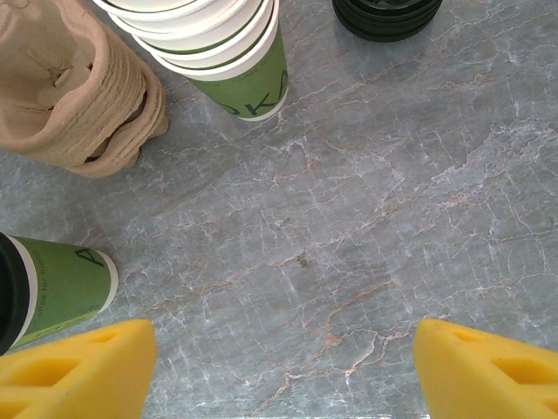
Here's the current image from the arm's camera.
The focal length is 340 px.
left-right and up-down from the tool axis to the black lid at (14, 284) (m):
left: 0.16 / down: 0.06
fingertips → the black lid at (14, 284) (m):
0.19
